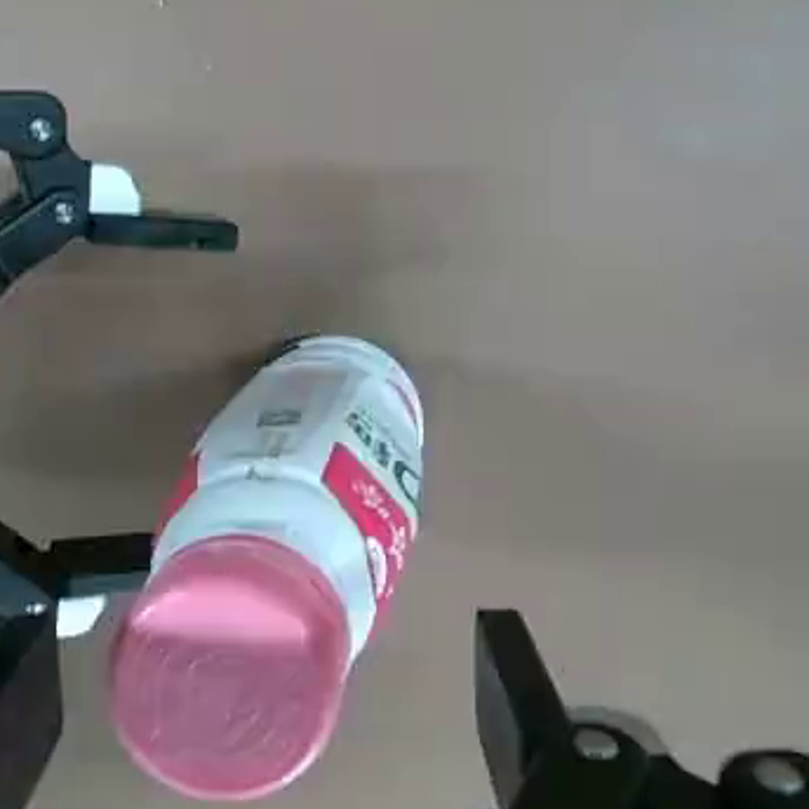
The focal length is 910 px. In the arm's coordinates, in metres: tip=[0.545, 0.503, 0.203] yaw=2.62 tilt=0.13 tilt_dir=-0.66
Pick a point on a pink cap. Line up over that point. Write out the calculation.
Pink cap: at (224, 669)
Going straight down, the gripper lands at: (273, 633)
Gap right in the image ≈ -0.006 m
Gap up in the image ≈ -0.002 m
Image right, in the arm's axes = (cos(yaw), sin(yaw)) = (cos(2.62), sin(2.62)) = (-0.867, 0.498)
Image up, in the arm's axes = (-sin(yaw), cos(yaw)) = (-0.498, -0.867)
Move = gap right × image right + gap up × image up = -0.006 × (-0.867, 0.498) + (-0.002) × (-0.498, -0.867) = (0.006, -0.001) m
Target = tip + move = (0.545, 0.503) + (0.006, -0.001) = (0.551, 0.502) m
Distance to move = √(0.006² + (-0.001)²) = 0.006 m
Already lined up (within 0.02 m)? 0.006 < 0.02, so yes
